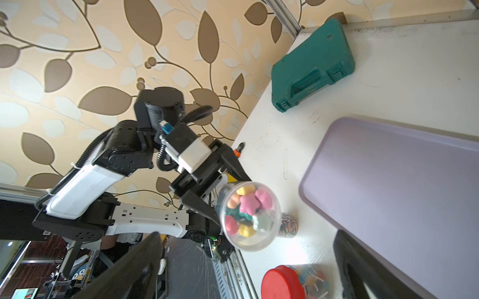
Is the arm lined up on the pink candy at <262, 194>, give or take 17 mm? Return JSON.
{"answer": false}

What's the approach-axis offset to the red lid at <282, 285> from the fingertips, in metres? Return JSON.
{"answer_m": 0.084}

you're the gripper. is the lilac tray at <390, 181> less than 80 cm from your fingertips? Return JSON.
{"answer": true}

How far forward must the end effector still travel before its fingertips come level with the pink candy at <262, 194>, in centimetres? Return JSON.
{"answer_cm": 7.5}

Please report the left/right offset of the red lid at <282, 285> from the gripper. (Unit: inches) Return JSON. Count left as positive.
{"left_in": -2.3}

